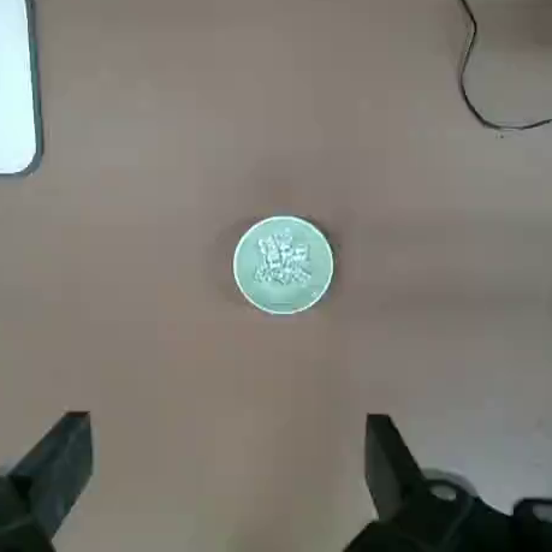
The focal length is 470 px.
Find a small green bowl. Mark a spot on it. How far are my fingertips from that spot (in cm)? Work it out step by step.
Where the fingertips would meet: at (231, 421), depth ≈ 15.6 cm
Small green bowl: at (283, 266), depth ≈ 59.4 cm
Ahead = object depth - fingertip depth = 59.4 - 15.6 = 43.8 cm
Right of the fingertips ≈ 4.3 cm
Down from the fingertips ≈ -5.5 cm
Distance = sqrt(ahead^2 + right^2 + down^2) = sqrt(43.8^2 + 4.3^2 + (-5.5)^2) = 44.4 cm
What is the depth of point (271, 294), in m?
0.594
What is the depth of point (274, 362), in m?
0.642
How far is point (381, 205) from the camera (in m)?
0.597
